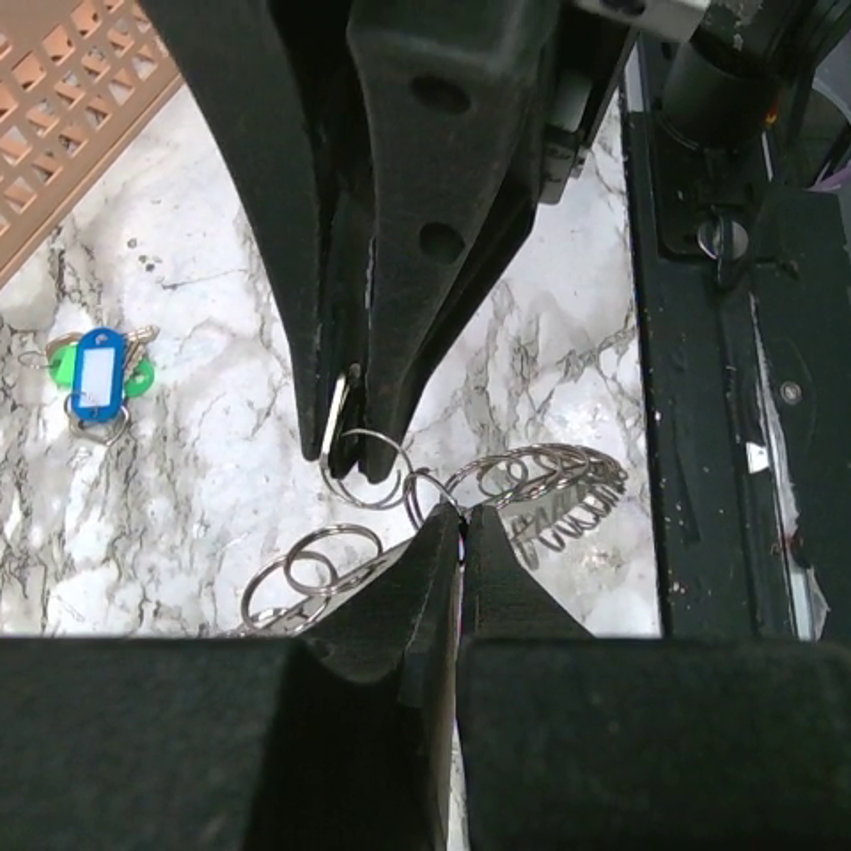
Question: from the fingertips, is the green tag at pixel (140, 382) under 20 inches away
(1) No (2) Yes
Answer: 2

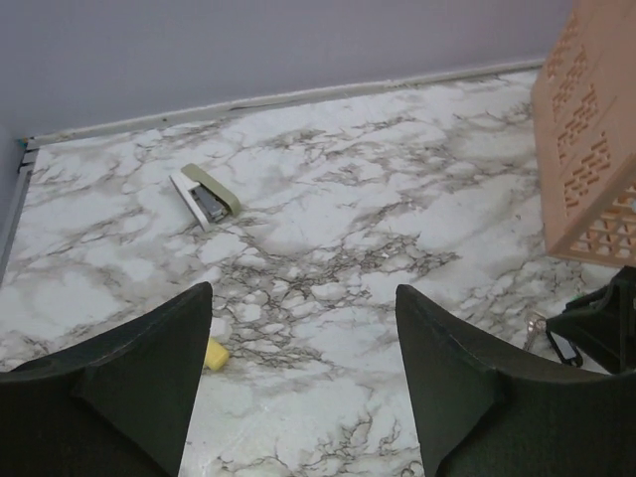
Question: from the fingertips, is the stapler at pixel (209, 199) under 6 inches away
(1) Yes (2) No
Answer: 2

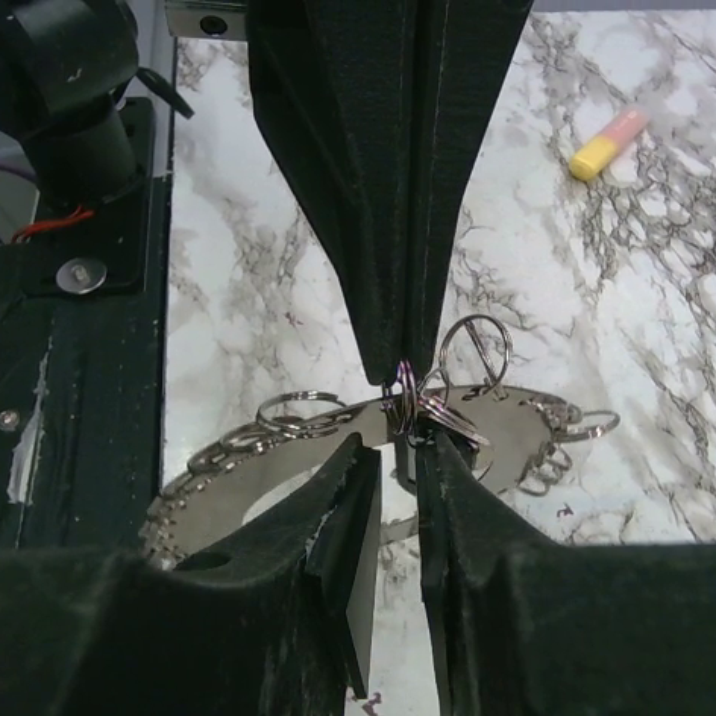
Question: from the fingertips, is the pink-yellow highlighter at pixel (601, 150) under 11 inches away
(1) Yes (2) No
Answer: 2

